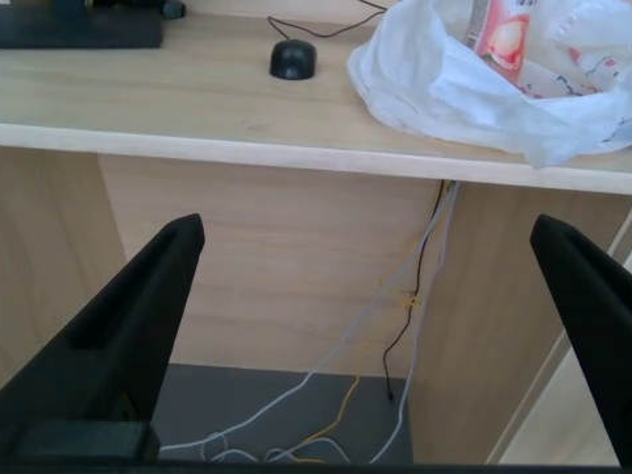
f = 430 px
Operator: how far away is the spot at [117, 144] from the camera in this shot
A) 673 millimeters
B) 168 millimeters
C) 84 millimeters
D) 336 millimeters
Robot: D) 336 millimeters
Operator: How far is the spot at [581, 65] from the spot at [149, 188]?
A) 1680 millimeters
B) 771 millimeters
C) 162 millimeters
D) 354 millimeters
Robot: B) 771 millimeters
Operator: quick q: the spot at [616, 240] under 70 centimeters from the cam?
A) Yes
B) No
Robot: A) Yes
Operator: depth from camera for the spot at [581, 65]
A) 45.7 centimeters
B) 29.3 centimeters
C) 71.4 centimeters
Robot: A) 45.7 centimeters
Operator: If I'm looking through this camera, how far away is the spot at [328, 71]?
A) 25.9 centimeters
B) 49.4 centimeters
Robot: B) 49.4 centimeters
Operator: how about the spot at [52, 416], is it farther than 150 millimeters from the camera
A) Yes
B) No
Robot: B) No
